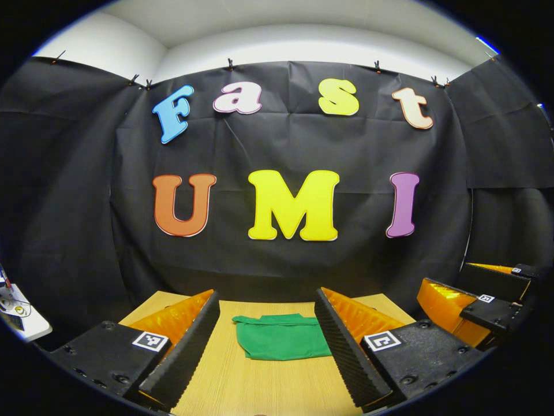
The 3D distance between the spot at <141, 310> and the spot at <345, 216> comes to 0.931 m.
From the lens, the spot at <345, 216> is about 0.685 m away.
The z-distance from the camera to the spot at <307, 221> is 0.679 m.
Comparing how far the spot at <327, 80> and the spot at <141, 310> are from the camera, the nearer is the spot at <141, 310>.
The camera is separated from the spot at <326, 279> by 0.707 m.
The photo places the spot at <113, 178> at a depth of 0.652 m.
The z-distance from the camera to the spot at <344, 200> is 0.679 m.
